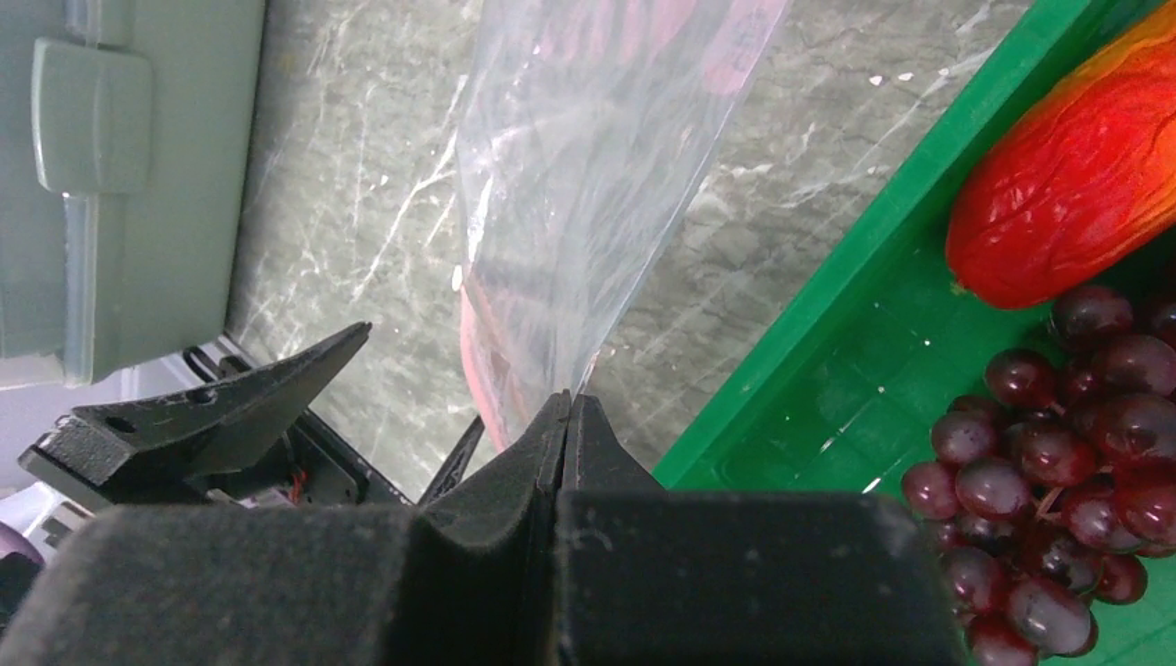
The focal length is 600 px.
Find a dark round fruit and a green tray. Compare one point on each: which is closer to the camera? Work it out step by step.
Dark round fruit: pixel (1092, 315), depth ≈ 18.8 cm
Green tray: pixel (879, 343), depth ≈ 25.6 cm
Comparison: 18.8 < 25.6
Closer: dark round fruit
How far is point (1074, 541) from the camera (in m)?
0.19
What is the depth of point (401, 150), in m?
0.39
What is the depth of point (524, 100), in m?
0.32
